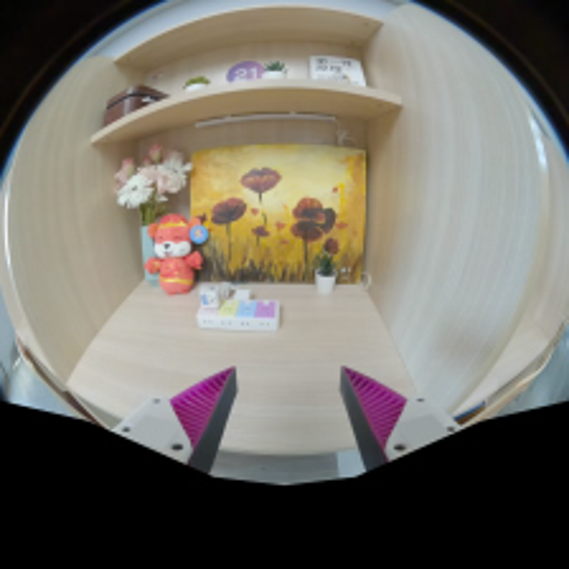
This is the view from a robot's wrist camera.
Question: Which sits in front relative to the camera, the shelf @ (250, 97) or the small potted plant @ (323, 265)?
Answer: shelf

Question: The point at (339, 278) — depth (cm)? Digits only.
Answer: 64.1

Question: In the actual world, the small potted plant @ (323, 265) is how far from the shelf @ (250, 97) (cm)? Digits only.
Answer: 46.2

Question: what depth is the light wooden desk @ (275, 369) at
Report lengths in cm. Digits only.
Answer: 38.8

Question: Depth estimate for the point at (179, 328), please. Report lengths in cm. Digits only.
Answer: 47.7

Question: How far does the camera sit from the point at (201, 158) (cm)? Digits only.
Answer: 53.4

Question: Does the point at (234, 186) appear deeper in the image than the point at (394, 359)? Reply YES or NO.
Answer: YES

